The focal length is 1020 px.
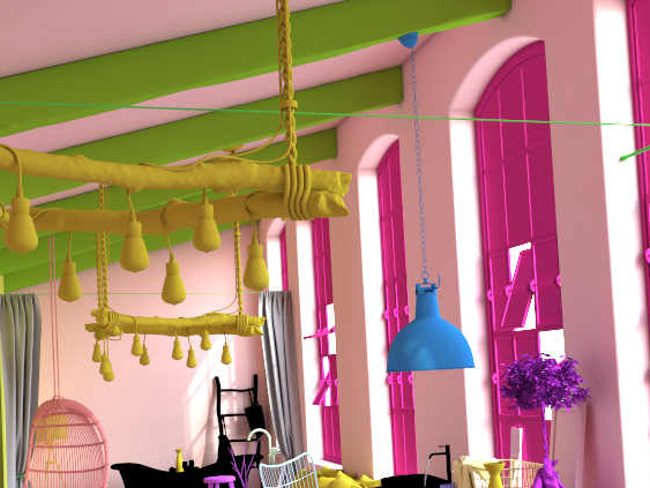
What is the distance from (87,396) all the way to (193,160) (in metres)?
5.00

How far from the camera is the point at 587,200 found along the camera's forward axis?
17.7ft

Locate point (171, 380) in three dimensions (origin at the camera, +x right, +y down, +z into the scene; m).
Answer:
(-2.05, 1.82, 13.63)

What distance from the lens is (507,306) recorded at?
6.78m

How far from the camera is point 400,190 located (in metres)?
9.03

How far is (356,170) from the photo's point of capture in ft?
31.4

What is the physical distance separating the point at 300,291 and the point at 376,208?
2656mm

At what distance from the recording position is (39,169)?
3.36 meters

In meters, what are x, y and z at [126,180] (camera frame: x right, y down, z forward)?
(-0.68, -0.21, 3.54)

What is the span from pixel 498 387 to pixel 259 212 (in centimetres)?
361

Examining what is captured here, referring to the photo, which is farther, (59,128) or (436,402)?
(436,402)

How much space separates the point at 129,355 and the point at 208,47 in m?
8.40

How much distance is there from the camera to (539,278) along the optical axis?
6.41 meters

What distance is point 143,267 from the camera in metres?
3.56

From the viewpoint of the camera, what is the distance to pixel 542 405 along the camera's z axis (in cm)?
512

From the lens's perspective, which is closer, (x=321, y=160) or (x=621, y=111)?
(x=621, y=111)

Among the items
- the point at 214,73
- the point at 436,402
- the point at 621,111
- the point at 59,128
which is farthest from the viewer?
the point at 436,402

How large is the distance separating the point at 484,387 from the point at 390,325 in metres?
2.30

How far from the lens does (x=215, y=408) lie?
540 inches

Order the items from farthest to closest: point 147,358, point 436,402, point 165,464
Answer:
point 165,464, point 147,358, point 436,402

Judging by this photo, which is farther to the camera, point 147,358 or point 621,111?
point 147,358

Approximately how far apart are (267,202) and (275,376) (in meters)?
8.33

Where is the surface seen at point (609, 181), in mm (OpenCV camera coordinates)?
(1454, -318, 5238)
